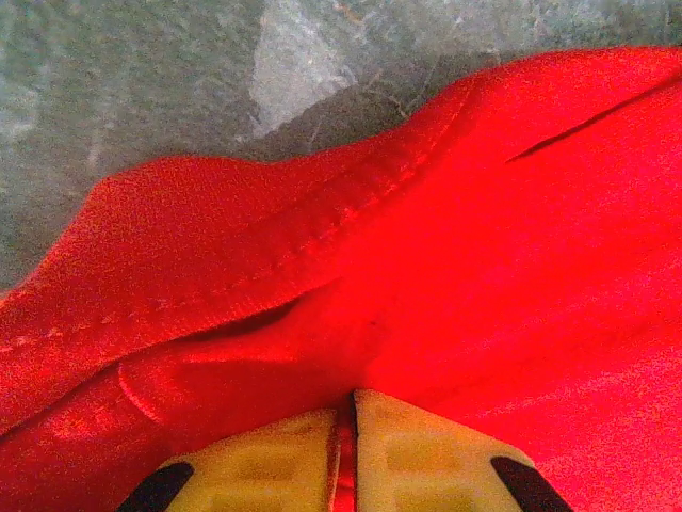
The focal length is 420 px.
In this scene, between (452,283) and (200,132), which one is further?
(452,283)

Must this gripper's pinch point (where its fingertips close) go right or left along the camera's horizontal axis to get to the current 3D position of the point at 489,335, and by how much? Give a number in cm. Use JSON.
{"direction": "right", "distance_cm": 3.1}

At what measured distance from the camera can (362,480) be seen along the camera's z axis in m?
0.060

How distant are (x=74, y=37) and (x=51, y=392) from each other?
4.8 centimetres

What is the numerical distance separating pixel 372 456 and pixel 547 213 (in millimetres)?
55

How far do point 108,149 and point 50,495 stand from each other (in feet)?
0.187

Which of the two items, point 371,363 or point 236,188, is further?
point 371,363

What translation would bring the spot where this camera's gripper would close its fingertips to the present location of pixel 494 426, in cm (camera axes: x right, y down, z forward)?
(3.7, 0.6, 0.6)

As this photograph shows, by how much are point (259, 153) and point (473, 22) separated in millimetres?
42

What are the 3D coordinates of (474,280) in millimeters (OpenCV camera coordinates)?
(27, 5, 82)

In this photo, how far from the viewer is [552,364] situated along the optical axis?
0.323 ft

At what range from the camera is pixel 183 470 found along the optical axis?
0.063 m

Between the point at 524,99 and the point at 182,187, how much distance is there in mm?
54

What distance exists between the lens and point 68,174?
0.183 feet

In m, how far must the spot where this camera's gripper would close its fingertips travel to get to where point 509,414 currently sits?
0.041

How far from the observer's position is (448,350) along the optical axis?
0.086m

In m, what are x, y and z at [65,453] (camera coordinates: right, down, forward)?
(-0.042, 0.031, 0.065)

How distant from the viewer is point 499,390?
9.5 cm

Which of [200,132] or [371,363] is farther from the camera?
[371,363]

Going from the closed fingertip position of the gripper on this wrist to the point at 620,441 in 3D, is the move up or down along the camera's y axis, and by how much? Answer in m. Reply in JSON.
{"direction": "down", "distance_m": 0.019}

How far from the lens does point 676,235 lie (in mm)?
95

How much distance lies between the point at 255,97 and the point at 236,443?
56mm

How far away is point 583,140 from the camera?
0.077 metres

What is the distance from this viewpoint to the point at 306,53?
6.1cm

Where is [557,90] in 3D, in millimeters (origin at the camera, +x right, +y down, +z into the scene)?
(36, -27, 67)
